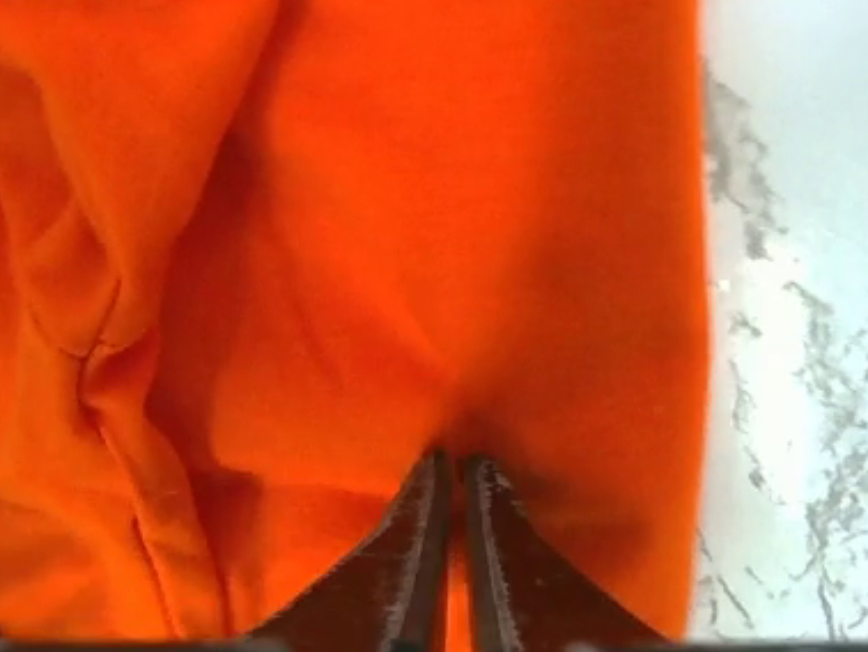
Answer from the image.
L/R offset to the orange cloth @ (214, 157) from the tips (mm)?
That's 33 millimeters to the left.
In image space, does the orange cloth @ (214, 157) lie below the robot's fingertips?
No.
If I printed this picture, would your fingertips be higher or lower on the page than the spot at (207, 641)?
In the picture, the fingertips appear higher than the spot at (207, 641).
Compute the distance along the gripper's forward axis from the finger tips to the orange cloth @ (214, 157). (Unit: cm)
The orange cloth @ (214, 157) is 2.0 centimeters ahead.
